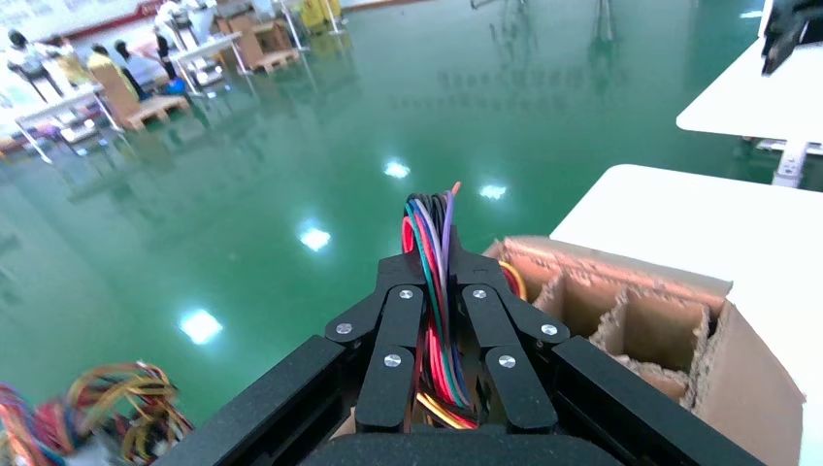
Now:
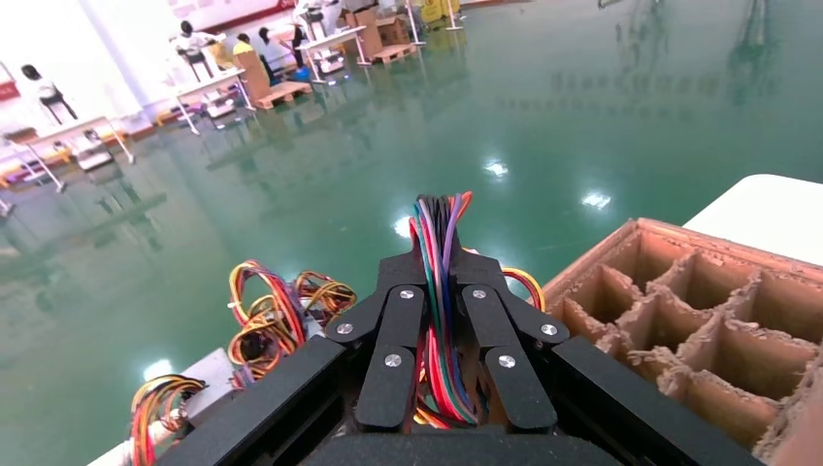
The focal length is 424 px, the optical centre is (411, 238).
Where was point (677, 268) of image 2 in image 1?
[547, 295]
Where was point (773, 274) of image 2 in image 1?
[639, 291]
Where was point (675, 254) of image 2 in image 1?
[545, 277]
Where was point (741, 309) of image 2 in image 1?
[612, 338]
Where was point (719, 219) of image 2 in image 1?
[592, 216]
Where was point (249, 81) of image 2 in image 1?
[111, 97]
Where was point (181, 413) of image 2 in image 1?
out of view
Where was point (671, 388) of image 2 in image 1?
hidden
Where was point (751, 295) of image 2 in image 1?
[620, 319]
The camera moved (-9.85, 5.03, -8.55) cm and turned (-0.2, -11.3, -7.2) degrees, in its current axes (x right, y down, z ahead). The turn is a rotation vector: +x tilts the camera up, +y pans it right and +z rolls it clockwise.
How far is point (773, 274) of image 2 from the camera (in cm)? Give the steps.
Match in image 1: (639, 291)
Lens distortion: small
With the camera's turn undone = (639, 291) rotated by (0.2, 11.3, 7.2) degrees = (751, 335)
Disparity in y = 335 - 274 = 61 px
Pixels from centre = 335 - 238 = 97 px
Depth = (focal length * move down - pixels from centre * move ahead) / disparity = (424 * 5.03 - 97 * (-8.55)) / 61 = (2132.72 - (-829.35)) / 61 = 2962.07 / 61 = 48.6 cm
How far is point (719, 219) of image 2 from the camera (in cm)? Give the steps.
Match in image 1: (592, 216)
Lens distortion: small
With the camera's turn undone = (592, 216) rotated by (0.2, 11.3, 7.2) degrees = (703, 243)
Disparity in y = 243 - 219 = 24 px
Pixels from centre = 243 - 238 = 5 px
Depth = (focal length * move down - pixels from centre * move ahead) / disparity = (424 * 5.03 - 5 * (-8.55)) / 24 = (2132.72 - (-42.75)) / 24 = 2175.47 / 24 = 90.6 cm
